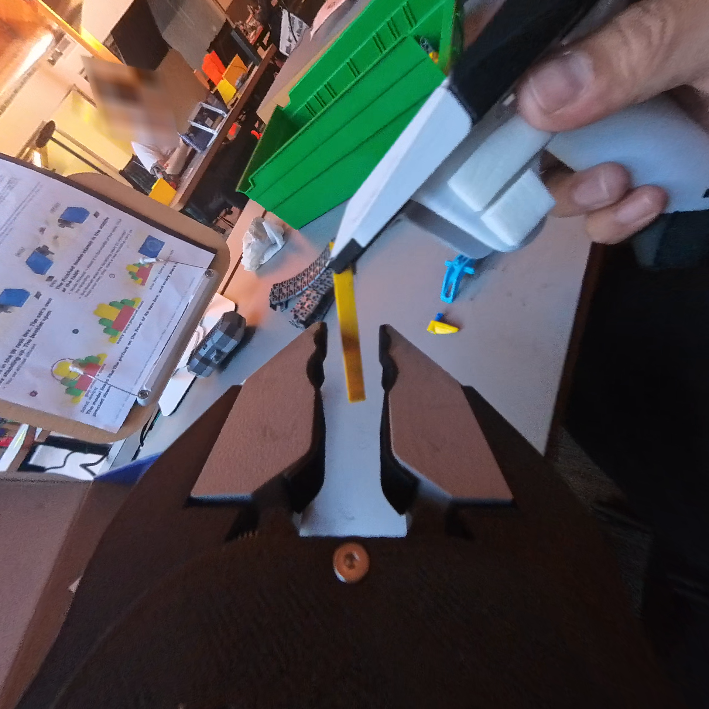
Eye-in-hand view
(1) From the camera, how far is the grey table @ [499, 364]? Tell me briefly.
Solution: 19.0 cm.
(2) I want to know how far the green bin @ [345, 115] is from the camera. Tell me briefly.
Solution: Approximately 31.6 cm.
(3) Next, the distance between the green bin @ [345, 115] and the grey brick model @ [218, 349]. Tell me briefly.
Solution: roughly 32.2 cm
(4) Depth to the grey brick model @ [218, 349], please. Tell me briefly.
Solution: 41.7 cm.
